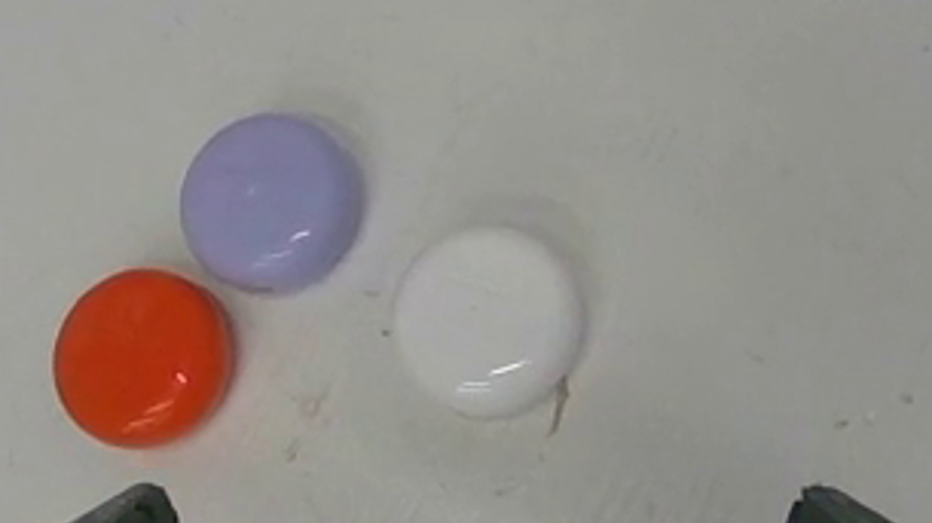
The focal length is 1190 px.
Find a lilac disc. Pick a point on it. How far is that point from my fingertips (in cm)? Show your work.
Where the fingertips would meet: at (485, 514), depth ≈ 14.9 cm
Lilac disc: at (270, 194), depth ≈ 31.7 cm
Forward = object depth - fingertip depth = 31.7 - 14.9 = 16.8 cm
Right of the fingertips ≈ -5.9 cm
Down from the fingertips ≈ -6.5 cm
Total distance = √(forward² + right² + down²) = √(16.8² + (-5.9)² + (-6.5)²) = 19.0 cm
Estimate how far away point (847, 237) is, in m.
0.304
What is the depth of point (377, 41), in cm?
34.3
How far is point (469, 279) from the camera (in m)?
0.304
